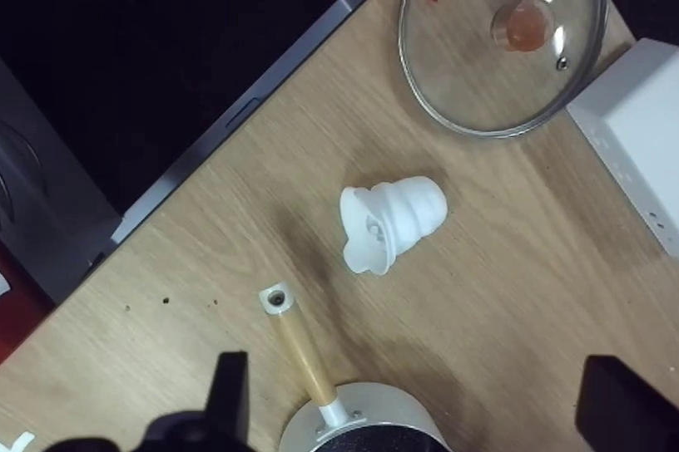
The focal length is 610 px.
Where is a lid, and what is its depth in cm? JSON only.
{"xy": [478, 71], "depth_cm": 51.1}
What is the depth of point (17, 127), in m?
1.01
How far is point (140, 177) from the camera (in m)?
1.27
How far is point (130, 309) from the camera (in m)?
0.55
